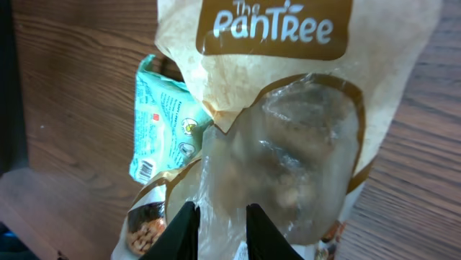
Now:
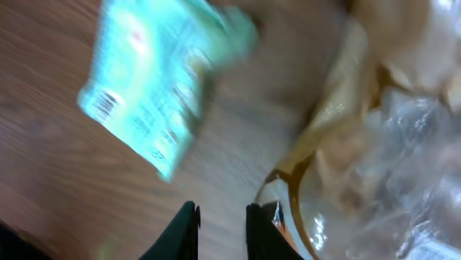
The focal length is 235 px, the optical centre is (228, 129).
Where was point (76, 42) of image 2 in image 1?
[121, 119]
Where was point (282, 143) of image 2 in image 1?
hidden
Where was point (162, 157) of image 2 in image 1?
hidden
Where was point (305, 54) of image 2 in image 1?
hidden
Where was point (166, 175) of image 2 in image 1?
hidden
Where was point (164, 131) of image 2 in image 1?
hidden
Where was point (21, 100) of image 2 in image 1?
[85, 161]
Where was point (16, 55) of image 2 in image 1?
[84, 130]
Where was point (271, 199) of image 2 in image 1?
hidden
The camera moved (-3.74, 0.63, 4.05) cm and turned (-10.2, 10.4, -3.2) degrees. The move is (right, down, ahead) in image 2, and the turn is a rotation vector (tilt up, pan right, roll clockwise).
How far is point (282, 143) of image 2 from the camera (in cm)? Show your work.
Same point in image 1: hidden, so can't triangulate
Depth ≈ 14.4 cm
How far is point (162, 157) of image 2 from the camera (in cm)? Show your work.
Same point in image 1: hidden, so can't triangulate
Depth ≈ 15.1 cm
